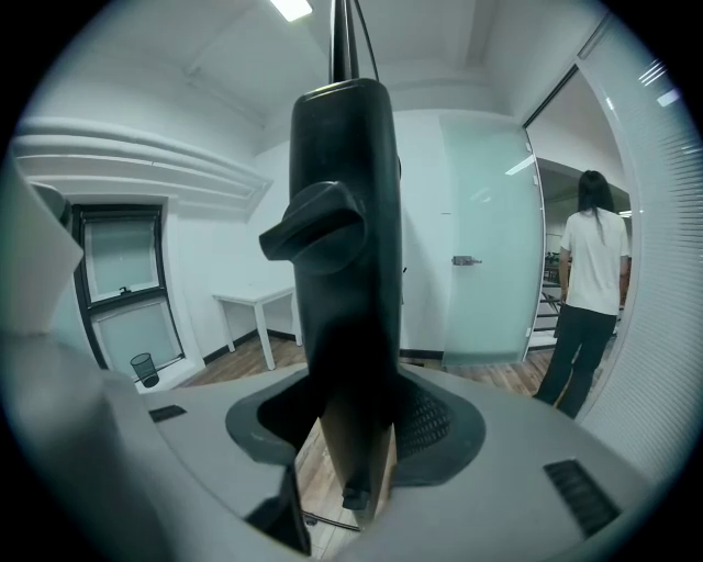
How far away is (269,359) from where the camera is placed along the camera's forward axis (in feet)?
4.77

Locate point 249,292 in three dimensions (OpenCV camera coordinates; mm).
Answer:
(-1066, 113, 1554)

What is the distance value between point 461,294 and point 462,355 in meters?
0.64

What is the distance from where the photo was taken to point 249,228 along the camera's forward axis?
1974 mm

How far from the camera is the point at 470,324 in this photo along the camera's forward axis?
136.0 cm

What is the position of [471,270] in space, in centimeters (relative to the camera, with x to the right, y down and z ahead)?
(104.9, -9.8, 128.4)

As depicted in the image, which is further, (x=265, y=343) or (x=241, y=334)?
(x=241, y=334)

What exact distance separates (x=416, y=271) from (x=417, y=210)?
55.1cm

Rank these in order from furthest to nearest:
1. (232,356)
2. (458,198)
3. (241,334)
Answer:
1. (241,334)
2. (232,356)
3. (458,198)

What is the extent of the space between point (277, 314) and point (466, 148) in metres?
2.79

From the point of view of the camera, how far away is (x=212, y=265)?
1.56 meters

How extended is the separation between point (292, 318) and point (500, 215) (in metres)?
2.45

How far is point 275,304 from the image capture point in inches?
80.52

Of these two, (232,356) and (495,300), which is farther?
(232,356)

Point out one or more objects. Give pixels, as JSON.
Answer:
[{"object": "black locking knob", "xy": [312, 225]}]

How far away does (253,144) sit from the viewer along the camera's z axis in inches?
68.04

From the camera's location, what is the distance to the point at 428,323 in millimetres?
1495

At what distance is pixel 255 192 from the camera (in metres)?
1.85
